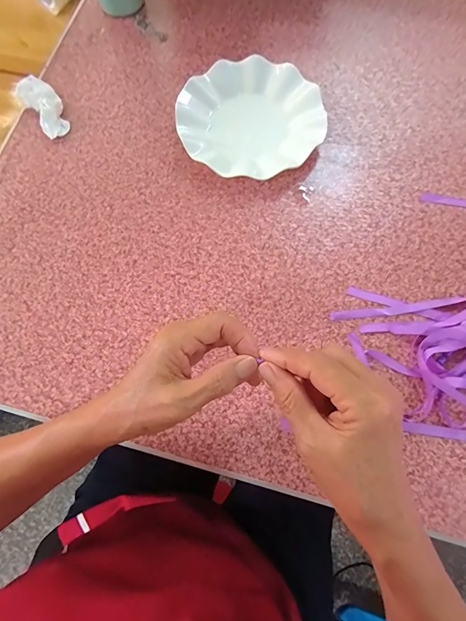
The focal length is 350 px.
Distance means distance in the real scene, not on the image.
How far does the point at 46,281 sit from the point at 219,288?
0.202 metres

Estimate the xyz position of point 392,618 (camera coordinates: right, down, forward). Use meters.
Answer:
(0.116, 0.225, 0.257)

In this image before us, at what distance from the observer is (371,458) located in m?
0.211

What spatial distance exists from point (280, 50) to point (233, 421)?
1.657 ft

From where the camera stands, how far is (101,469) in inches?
20.75

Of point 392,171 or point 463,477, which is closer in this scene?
point 463,477

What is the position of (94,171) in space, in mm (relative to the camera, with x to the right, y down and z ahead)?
(-177, -178, 451)

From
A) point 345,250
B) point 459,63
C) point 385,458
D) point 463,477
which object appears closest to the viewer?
point 385,458

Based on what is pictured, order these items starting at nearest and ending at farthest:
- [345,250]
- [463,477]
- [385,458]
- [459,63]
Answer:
[385,458]
[463,477]
[345,250]
[459,63]

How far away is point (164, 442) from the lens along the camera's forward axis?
354 mm

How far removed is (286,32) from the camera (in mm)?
509

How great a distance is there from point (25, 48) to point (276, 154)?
1.447 feet

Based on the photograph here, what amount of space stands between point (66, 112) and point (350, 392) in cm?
49.8

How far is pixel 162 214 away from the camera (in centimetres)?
43.2

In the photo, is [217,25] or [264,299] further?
[217,25]

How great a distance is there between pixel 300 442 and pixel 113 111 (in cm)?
47.7

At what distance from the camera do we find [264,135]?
0.454 meters

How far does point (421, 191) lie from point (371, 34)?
10.28 inches

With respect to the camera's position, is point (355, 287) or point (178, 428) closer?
point (178, 428)

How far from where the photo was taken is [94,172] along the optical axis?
0.450m

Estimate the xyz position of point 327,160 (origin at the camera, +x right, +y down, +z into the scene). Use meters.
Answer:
(0.120, -0.191, 0.448)

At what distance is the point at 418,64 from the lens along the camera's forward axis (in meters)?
0.490

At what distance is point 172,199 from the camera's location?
1.435 feet
